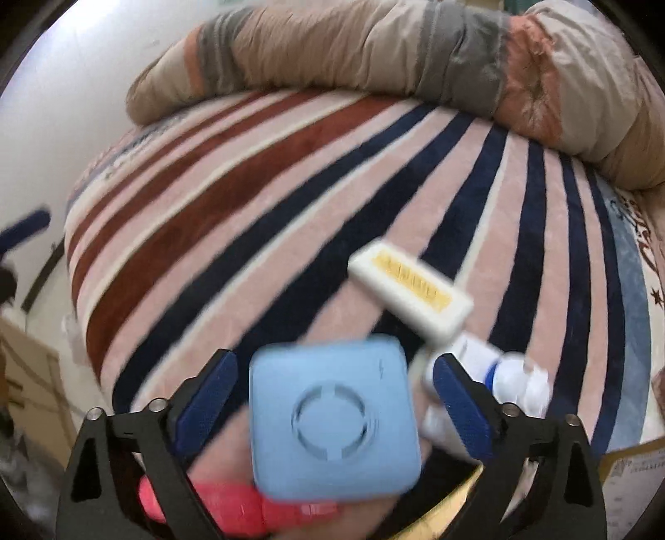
Would you say the spot at pixel (194, 193) or the spot at pixel (461, 219) is farther from the camera?
A: the spot at pixel (461, 219)
B: the spot at pixel (194, 193)
Answer:
B
Estimate the distance from the camera to the spot at pixel (151, 226).
A: 24 centimetres
B: 45 centimetres
Answer:
A
camera to the spot at pixel (168, 272) distance pls
A: 12 centimetres
B: 8 centimetres
C: 20 centimetres
Answer:
C
Can you tell if the spot at pixel (490, 259) is closer to the camera than the spot at pixel (311, 418)?
A: No
B: Yes
Answer:
A
What depth would a depth sensor at the camera report for the spot at pixel (131, 153)?
A: 28 centimetres
B: 43 centimetres
Answer:
B
Tell me the distance between the spot at pixel (151, 226) and the spot at pixel (311, 418).
A: 41 centimetres
B: 28 centimetres
Answer:
B
